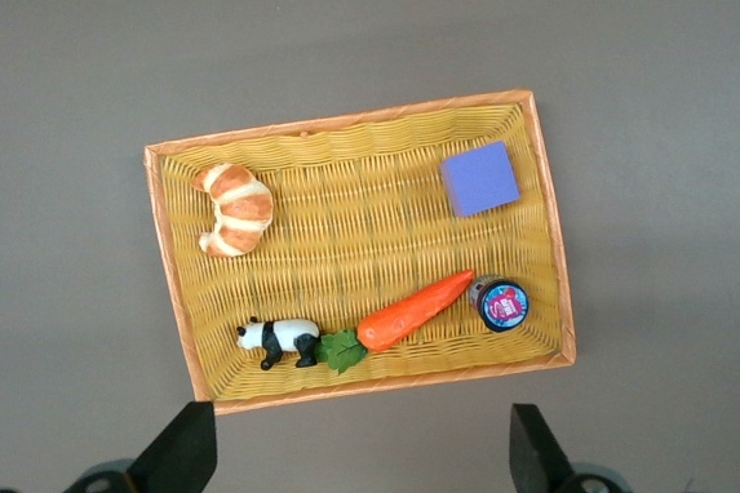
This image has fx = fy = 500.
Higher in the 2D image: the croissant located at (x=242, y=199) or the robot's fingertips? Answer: the croissant located at (x=242, y=199)
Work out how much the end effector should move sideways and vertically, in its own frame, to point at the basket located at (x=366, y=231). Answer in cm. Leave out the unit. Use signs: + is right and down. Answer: -2.2, -4.1
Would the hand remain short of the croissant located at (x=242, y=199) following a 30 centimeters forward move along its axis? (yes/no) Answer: yes
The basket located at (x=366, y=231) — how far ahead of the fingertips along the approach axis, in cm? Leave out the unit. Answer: 40.1
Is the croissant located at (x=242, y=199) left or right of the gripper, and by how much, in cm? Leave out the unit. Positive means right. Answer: -14.6
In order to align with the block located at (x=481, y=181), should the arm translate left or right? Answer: right
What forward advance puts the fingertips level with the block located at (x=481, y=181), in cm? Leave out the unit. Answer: 34.0
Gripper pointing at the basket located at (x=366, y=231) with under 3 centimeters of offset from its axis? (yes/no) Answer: no
